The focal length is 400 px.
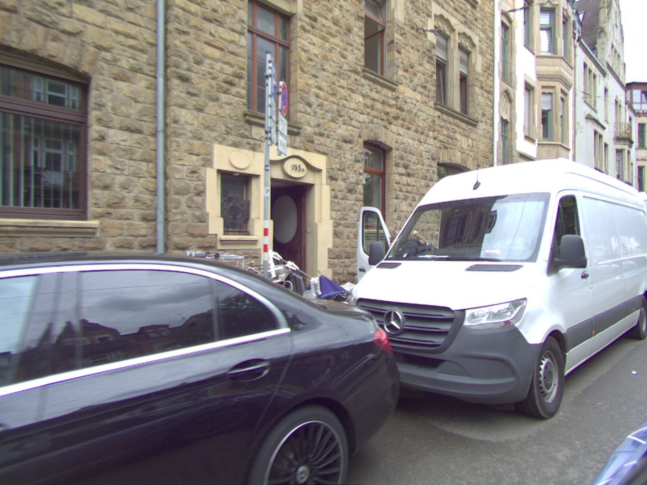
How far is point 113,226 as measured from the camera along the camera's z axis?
5.48 metres

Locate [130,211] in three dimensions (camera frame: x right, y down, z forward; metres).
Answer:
(-2.72, -0.41, 5.63)

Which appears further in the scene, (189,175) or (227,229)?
(227,229)

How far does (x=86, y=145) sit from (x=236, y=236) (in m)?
2.43

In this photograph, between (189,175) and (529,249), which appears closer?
(529,249)

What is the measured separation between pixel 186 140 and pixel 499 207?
14.9 ft

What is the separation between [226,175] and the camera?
22.3ft

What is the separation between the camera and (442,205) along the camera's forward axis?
4885 mm

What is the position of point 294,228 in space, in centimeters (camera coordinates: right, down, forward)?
(-61, -28, 855)

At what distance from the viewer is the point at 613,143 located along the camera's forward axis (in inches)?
1064

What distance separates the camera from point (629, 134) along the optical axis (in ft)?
90.8

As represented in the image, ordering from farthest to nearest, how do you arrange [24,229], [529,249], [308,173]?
[308,173]
[24,229]
[529,249]

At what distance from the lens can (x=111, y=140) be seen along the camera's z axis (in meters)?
5.45

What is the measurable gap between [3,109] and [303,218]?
503 cm

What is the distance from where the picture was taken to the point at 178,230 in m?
5.95

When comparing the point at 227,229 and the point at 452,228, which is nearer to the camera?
the point at 452,228

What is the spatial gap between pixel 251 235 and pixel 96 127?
271cm

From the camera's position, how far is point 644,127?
34068mm

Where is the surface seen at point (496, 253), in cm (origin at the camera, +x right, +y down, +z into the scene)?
(167, 10, 390)

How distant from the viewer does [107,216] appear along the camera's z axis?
5.45m

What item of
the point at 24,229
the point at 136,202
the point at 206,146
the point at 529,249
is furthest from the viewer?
the point at 206,146

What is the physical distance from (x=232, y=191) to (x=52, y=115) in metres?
2.64

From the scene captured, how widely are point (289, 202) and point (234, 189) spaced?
1.60m
